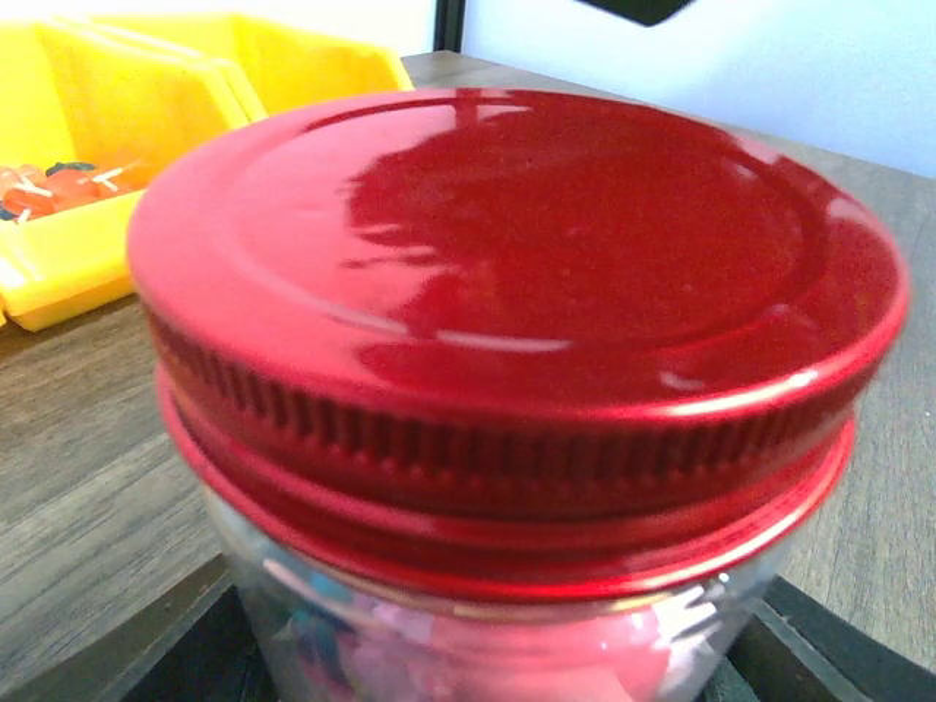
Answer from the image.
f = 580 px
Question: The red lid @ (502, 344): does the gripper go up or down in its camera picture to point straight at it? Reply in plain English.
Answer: Up, in the image.

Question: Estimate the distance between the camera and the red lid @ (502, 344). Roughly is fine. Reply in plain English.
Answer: 44 mm from the camera.

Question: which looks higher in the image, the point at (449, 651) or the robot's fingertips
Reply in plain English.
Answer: The robot's fingertips are higher in the image.

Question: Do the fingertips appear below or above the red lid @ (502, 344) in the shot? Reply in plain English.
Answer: The fingertips appear below the red lid @ (502, 344) in the shot.

